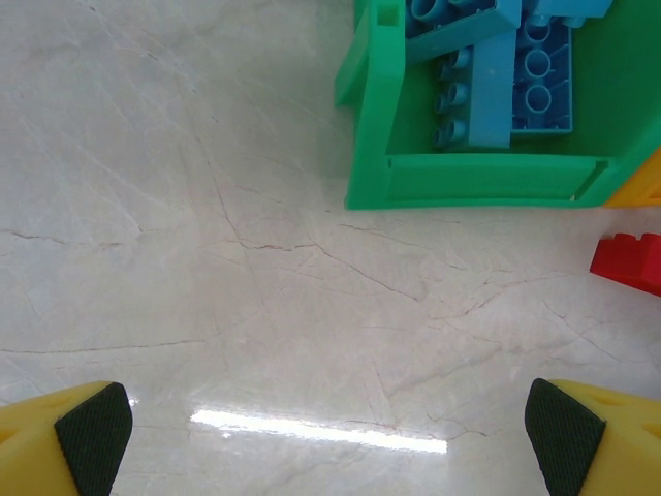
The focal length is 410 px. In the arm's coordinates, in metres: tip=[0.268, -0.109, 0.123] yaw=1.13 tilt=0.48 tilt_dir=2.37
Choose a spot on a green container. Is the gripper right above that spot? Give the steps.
Green container: at (475, 176)
Where the gripper would land: (289, 320)
Gap right in the picture: about 0.072 m
Gap up in the picture: about 0.064 m
Picture right, in the arm's axes = (cos(yaw), sin(yaw)) = (cos(1.13), sin(1.13)) = (0.427, 0.904)
Picture up, in the arm's axes = (-sin(yaw), cos(yaw)) = (-0.904, 0.427)
Move = gap right * picture right + gap up * picture up = 0.072 * (0.427, 0.904) + 0.064 * (-0.904, 0.427) = (-0.027, 0.092) m
Target = tip + move = (0.268, -0.109) + (-0.027, 0.092) = (0.241, -0.017) m
Distance to move = sqrt((-0.027)^2 + 0.092^2) = 0.096 m
Lined up (within 0.02 m)? 0.096 >= 0.02, so no
